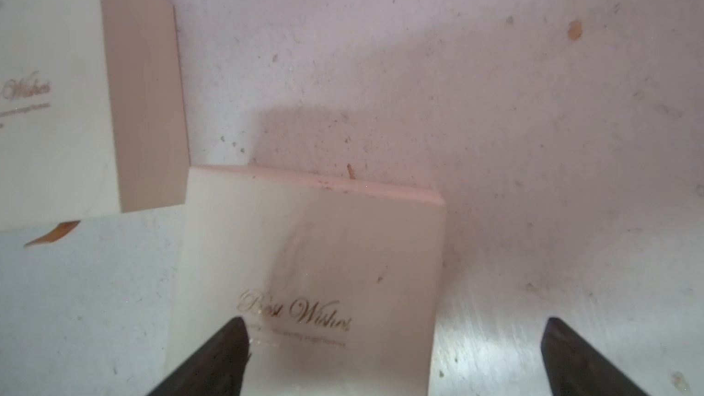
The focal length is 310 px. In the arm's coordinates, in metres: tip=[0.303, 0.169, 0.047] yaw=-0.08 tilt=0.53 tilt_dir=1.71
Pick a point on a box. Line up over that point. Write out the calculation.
Box: pixel (313, 265)
Where the gripper would land: (398, 330)
Gap right in the image ≈ -0.029 m
Gap up in the image ≈ 0.018 m
Image right, in the arm's axes = (cos(yaw), sin(yaw)) = (cos(-0.08), sin(-0.08)) = (0.997, -0.080)
Image up, in the arm's axes = (-sin(yaw), cos(yaw)) = (0.080, 0.997)
Move = gap right · image right + gap up · image up = -0.029 · (0.997, -0.080) + 0.018 · (0.080, 0.997) = (-0.027, 0.020) m
New position = tip + move = (0.303, 0.169) + (-0.027, 0.020) = (0.276, 0.189) m
Distance to move = √((-0.027)² + 0.020²) = 0.034 m
Already lined up (within 0.02 m)? 0.034 ≥ 0.02, so no
